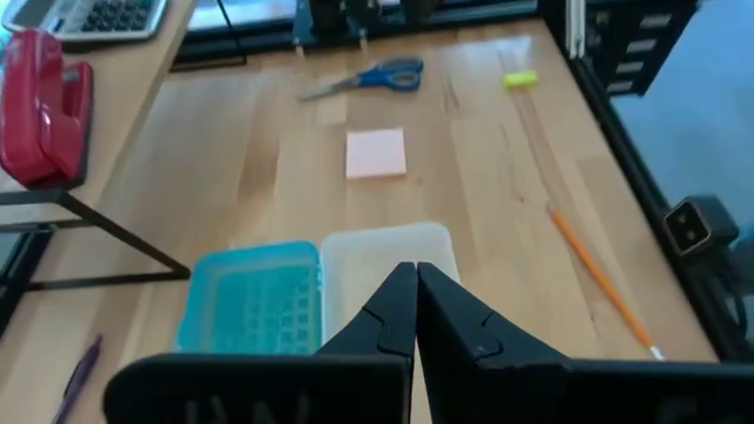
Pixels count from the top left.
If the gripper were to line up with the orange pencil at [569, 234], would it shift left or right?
The orange pencil at [569, 234] lies to the gripper's right.

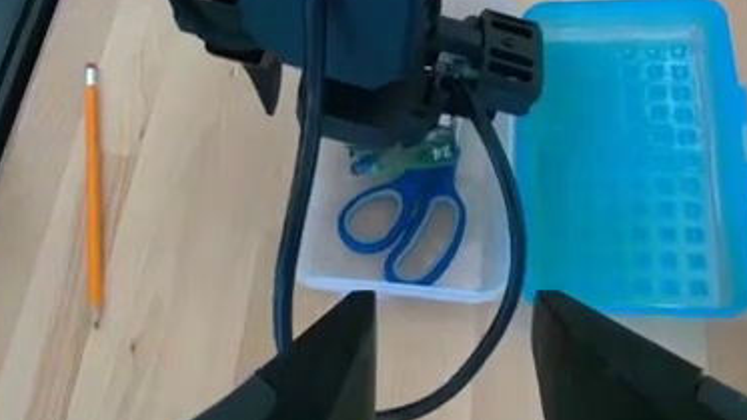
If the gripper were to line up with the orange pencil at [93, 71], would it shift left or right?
The orange pencil at [93, 71] lies to the gripper's left.

